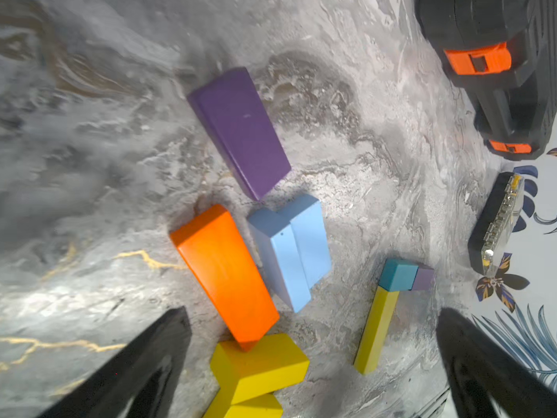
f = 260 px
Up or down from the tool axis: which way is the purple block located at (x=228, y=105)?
up

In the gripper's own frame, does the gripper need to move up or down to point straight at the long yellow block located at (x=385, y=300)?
down

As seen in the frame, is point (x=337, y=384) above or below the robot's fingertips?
below

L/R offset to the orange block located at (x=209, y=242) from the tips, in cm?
left 5.2

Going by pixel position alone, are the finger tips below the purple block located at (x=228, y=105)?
yes

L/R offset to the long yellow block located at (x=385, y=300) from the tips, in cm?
right 7.9

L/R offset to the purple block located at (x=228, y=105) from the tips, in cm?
left 4.0

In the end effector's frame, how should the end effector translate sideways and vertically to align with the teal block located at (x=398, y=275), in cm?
right 9.5, down 13.6

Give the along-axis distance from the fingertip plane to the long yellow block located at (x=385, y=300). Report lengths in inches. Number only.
5.4

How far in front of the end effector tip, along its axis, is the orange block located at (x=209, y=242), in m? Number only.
0.042

